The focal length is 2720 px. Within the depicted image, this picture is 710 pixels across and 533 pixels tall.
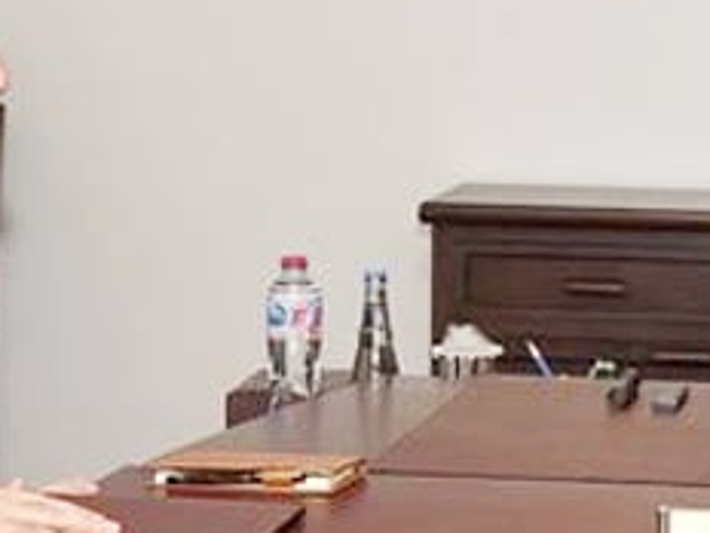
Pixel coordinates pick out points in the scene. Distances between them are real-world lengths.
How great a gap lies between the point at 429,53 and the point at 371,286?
1.86m

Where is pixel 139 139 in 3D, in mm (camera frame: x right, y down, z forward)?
(-463, -273, 5852)

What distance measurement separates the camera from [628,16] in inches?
220

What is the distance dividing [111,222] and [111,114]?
232 millimetres

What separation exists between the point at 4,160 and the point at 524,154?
3.72 feet

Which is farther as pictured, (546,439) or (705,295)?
(705,295)

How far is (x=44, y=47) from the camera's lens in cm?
585

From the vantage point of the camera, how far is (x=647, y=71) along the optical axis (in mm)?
5603

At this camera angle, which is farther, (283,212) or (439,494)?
(283,212)

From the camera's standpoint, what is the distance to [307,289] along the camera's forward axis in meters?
3.80

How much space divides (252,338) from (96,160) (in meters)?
0.51

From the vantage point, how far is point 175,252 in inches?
231

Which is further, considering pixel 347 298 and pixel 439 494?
pixel 347 298

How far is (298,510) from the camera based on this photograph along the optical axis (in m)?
2.39

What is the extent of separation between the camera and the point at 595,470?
2.69m

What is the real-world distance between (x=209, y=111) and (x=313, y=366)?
199 cm

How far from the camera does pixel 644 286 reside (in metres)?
5.16

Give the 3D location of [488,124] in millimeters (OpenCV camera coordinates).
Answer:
(278, -298, 5674)

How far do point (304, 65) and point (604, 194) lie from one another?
0.72 meters

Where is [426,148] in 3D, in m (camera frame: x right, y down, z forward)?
(0.15, -0.25, 5.71)

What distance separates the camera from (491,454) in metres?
2.76
